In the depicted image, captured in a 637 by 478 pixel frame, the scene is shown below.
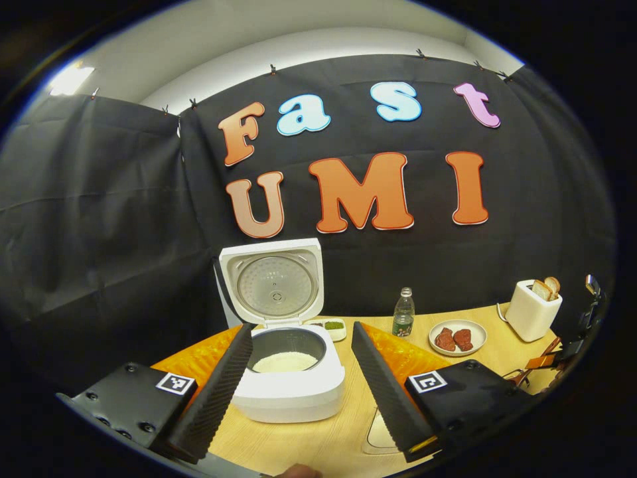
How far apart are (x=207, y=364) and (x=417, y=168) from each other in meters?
0.79

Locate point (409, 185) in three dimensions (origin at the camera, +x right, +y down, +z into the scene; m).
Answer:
(0.323, -0.211, 0.676)

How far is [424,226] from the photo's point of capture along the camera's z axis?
0.69 m

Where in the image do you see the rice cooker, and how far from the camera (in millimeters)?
(287, 392), 257 millimeters

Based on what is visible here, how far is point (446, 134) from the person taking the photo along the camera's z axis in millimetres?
587

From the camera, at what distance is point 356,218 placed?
75.8 cm

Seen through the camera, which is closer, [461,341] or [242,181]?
[461,341]

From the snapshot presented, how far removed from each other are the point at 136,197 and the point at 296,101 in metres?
0.85

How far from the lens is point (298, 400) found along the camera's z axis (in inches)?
9.69

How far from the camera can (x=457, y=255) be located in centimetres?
66.7

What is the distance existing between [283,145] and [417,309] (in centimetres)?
94.4

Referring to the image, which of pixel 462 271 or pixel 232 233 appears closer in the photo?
pixel 462 271

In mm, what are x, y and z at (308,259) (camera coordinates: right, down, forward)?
(-21, 53, 473)

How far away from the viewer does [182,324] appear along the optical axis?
2.627 feet

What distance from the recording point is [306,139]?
2.504ft

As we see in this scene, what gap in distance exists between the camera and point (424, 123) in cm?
60.3

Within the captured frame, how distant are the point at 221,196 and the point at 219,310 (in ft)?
2.52

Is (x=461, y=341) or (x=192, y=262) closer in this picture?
(x=461, y=341)
